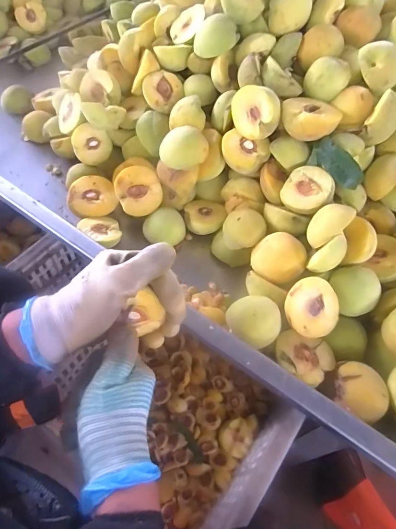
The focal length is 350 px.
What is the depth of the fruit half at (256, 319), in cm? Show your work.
Endpoints: (226, 322), (281, 322)
True span ≈ 6.0 cm
Apparent span = 281 - 226 = 55 px
Depth = focal length * true span / apparent span = 350 * 6.0 / 55 = 38.2 cm
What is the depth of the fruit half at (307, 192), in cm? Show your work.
Endpoints: (280, 190), (335, 189)
True span ≈ 6.5 cm
Apparent span = sqrt((335 - 280)^2 + (190 - 189)^2) = 55 px
Depth = focal length * true span / apparent span = 350 * 6.5 / 55 = 41.4 cm
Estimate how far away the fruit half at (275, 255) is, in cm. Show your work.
Endpoints: (250, 257), (307, 257)
True span ≈ 6.8 cm
Apparent span = 307 - 250 = 57 px
Depth = focal length * true span / apparent span = 350 * 6.8 / 57 = 41.8 cm
